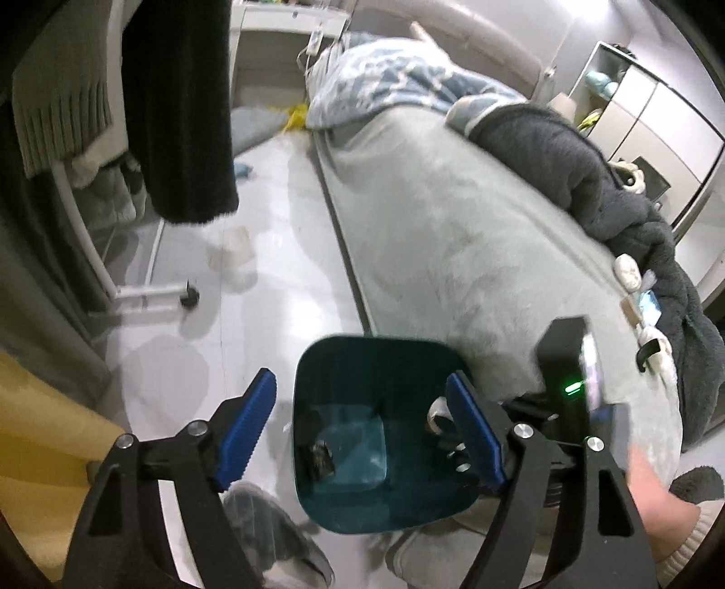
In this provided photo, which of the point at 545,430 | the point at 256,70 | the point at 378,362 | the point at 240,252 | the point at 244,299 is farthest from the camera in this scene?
the point at 256,70

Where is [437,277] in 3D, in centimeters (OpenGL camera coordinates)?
(10.7, 3.0, -37.3)

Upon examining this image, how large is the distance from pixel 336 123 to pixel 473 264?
61.1 cm

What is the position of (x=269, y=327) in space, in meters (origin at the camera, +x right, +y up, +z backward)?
(-0.204, -0.061, -0.604)

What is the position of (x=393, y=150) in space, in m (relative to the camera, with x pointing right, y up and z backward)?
(0.066, 0.297, -0.495)

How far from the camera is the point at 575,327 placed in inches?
5.54

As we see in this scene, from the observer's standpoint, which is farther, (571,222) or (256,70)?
(256,70)

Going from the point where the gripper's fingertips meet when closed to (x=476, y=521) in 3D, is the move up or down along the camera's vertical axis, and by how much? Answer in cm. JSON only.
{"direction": "down", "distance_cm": 25.5}

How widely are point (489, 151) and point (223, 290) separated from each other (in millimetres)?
650

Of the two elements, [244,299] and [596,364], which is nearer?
[596,364]

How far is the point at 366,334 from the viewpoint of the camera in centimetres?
66.9

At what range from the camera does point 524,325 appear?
261 mm

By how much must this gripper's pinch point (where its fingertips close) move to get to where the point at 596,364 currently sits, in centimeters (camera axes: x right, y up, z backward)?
(16.1, -0.9, -0.5)

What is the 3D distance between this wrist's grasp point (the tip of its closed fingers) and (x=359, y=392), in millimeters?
378

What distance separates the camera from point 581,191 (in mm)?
367

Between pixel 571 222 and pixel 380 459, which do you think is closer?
pixel 571 222

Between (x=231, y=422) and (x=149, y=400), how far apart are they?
546 millimetres

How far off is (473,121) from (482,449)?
1.690 ft

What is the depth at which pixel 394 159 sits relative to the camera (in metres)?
0.491

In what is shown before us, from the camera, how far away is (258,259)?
69.5 cm

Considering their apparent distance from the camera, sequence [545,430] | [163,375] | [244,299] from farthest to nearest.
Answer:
[244,299]
[163,375]
[545,430]

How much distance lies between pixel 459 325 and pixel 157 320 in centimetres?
61.7

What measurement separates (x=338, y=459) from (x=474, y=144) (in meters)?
0.657

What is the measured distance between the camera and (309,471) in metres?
0.435

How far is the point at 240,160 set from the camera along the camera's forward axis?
0.930 metres

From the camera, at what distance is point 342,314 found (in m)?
0.679

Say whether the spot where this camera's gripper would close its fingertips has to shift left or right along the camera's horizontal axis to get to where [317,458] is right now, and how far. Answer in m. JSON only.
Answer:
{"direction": "left", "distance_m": 0.079}
